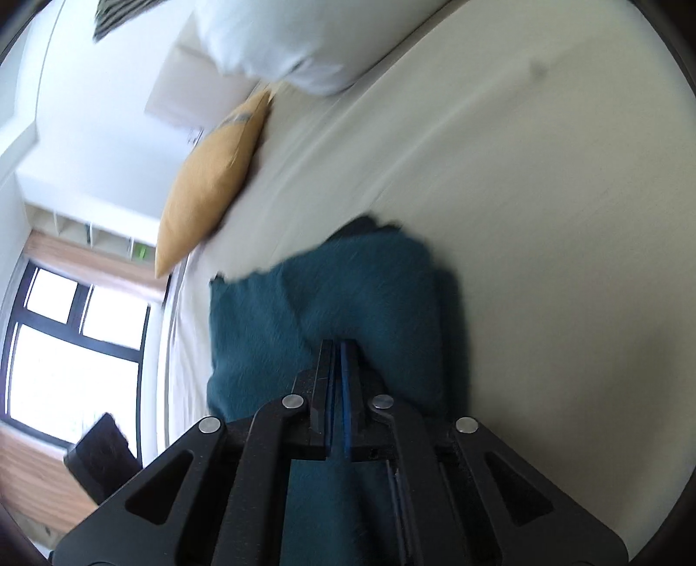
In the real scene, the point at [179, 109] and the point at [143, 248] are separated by 5.5 feet, point to point.
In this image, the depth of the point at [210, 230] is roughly 1.6 feet.
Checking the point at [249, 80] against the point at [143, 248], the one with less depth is the point at [249, 80].
